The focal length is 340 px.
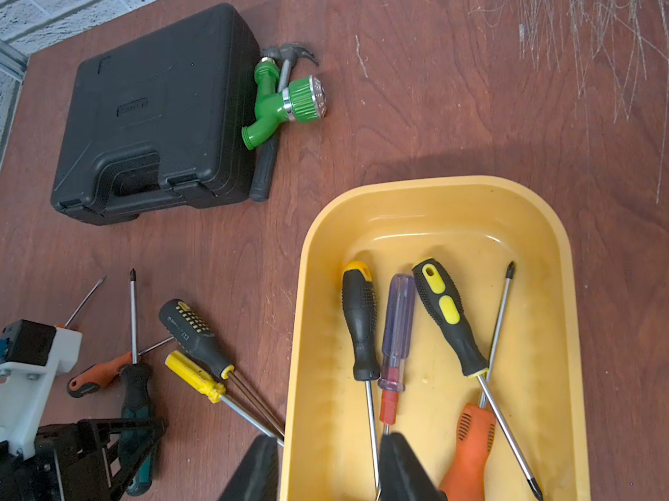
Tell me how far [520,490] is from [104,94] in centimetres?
52.5

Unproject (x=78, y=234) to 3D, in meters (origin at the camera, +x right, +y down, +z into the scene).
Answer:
(-0.337, -0.019, 0.448)

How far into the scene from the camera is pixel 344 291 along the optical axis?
277mm

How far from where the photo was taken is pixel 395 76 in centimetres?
34.0

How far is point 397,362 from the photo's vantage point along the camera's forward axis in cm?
25.5

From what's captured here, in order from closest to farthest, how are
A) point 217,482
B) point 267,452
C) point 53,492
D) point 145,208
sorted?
1. point 267,452
2. point 53,492
3. point 217,482
4. point 145,208

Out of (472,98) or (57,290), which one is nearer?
(472,98)

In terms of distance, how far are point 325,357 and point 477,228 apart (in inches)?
5.90

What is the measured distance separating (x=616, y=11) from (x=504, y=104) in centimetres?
10.5

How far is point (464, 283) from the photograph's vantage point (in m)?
0.27

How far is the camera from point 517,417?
0.23m

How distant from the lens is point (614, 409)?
0.22 metres

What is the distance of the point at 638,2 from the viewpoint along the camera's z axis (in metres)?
0.28

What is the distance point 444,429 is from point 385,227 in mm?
149

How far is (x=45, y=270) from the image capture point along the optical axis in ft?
1.49

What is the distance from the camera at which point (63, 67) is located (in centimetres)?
57.6

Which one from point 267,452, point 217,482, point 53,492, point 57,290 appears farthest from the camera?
point 57,290

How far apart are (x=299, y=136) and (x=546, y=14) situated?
24.1 centimetres

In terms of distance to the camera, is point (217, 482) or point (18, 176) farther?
point (18, 176)

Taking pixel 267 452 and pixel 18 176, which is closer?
pixel 267 452

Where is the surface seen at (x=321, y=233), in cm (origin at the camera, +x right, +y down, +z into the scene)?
(-1.0, -1.1, 25.4)

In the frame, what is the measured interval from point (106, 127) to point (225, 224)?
0.551 ft

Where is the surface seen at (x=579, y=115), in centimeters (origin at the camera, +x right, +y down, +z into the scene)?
(19.2, -9.8, 27.3)
